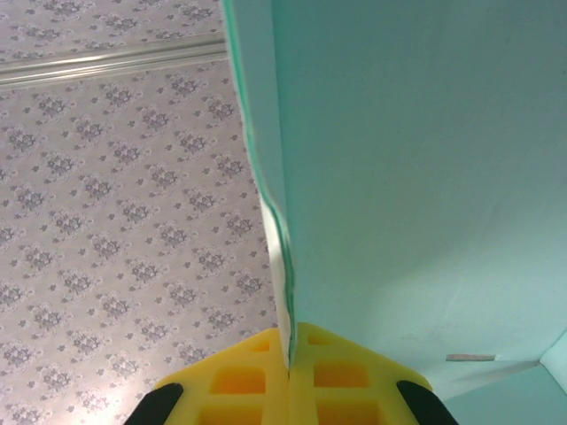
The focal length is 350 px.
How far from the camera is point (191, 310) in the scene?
663 millimetres

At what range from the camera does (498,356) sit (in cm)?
15.4

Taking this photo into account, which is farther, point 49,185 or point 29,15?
point 49,185

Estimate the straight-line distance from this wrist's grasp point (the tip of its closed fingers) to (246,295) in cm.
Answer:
59.1

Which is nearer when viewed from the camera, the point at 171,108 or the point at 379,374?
the point at 379,374

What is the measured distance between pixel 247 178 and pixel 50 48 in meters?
0.414

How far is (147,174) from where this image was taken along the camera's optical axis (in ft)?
2.202

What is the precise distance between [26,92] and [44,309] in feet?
1.379

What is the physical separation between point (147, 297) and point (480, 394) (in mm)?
618

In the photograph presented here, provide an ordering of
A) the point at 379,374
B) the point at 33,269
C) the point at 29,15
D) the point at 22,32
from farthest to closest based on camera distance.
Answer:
the point at 33,269 → the point at 22,32 → the point at 29,15 → the point at 379,374

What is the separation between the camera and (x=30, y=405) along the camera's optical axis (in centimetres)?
64.2

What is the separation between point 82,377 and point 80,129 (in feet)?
1.561

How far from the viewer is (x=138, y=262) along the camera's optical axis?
0.663m

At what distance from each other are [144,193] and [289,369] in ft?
2.177

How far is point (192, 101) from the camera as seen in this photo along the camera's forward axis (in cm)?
68.1

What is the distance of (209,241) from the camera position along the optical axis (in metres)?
0.669

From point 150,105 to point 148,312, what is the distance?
0.401 metres

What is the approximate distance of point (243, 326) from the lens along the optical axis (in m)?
0.664

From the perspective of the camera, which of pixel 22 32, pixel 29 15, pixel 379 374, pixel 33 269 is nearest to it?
pixel 379 374

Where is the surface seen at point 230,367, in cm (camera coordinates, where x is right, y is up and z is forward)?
(-1.1, -3.2, 7.1)

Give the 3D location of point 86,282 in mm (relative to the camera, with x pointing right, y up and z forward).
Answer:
(-380, -134, 657)

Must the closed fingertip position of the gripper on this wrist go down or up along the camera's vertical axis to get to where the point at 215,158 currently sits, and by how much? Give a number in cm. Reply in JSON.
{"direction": "up", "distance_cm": 14.3}

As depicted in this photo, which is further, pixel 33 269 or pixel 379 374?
pixel 33 269

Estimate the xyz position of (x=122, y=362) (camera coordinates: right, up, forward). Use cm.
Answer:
(-30.9, -28.6, 65.4)

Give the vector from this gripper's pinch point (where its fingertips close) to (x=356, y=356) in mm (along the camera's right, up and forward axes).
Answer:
(14, 5, -21)

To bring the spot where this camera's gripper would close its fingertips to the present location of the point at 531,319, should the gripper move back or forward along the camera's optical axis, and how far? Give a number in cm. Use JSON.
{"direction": "forward", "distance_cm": 4.7}

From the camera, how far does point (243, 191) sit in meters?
0.675
